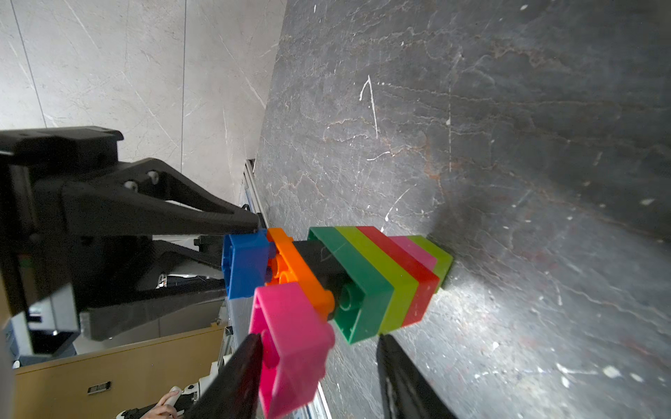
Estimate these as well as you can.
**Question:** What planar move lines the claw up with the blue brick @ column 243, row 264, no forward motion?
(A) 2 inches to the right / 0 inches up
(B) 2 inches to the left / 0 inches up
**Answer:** B

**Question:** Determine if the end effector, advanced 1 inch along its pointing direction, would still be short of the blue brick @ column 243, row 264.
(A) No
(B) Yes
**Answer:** B

